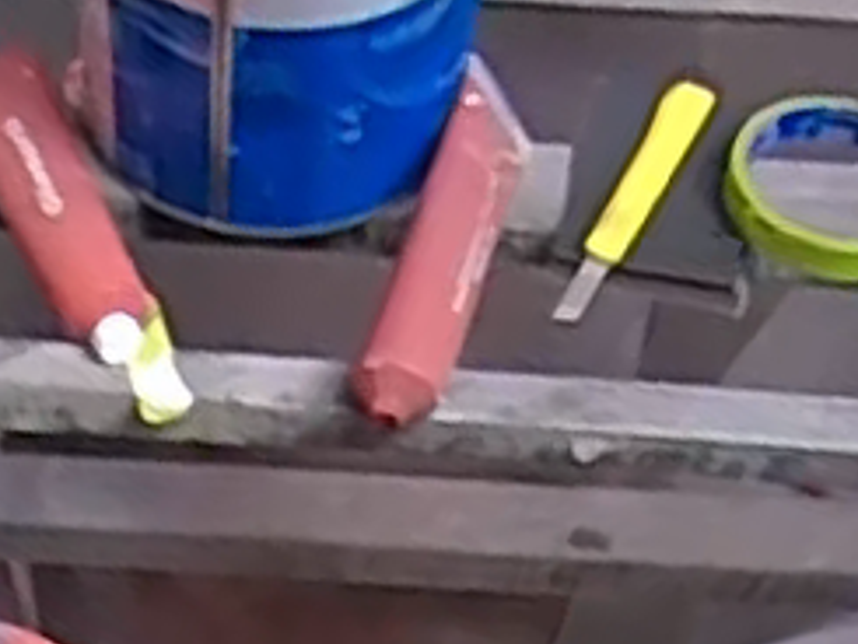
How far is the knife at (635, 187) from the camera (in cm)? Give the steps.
Edges: (699, 81), (566, 325)
Actual span across the view ~ 11.2 cm
Span in pixels = sqrt((699 - 566)**2 + (325 - 81)**2) = 278 px
Focal length ~ 1980 px
Depth = focal length * actual span / span in pixels = 1980 * 11.2 / 278 = 79.8 cm
